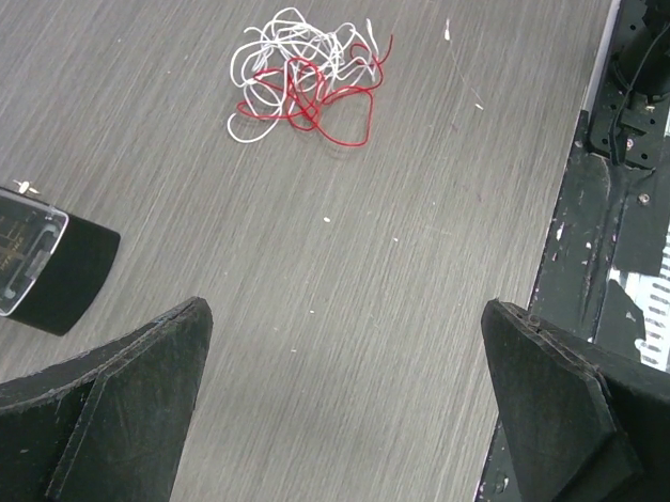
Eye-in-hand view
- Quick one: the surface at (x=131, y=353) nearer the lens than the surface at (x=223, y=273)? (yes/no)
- yes
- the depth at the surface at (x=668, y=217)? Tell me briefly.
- 0.410 m, roughly.
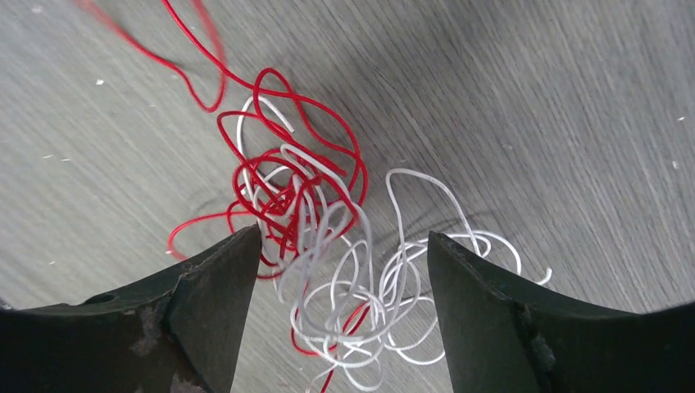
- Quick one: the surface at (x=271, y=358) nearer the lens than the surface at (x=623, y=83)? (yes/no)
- no
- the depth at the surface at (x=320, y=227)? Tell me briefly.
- 0.182 m, roughly.
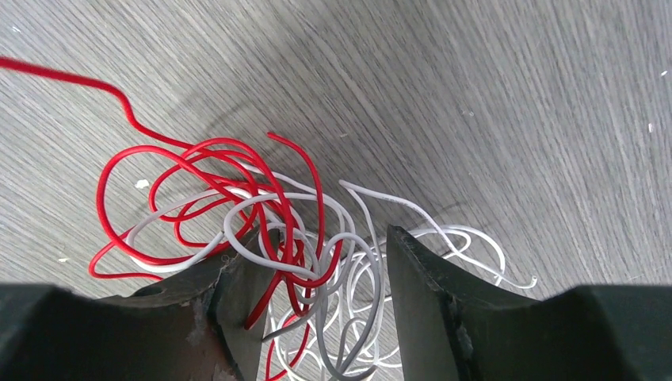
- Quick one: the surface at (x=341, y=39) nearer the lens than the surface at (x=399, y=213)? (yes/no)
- yes
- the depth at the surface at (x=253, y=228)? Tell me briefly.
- 0.140 m, roughly.
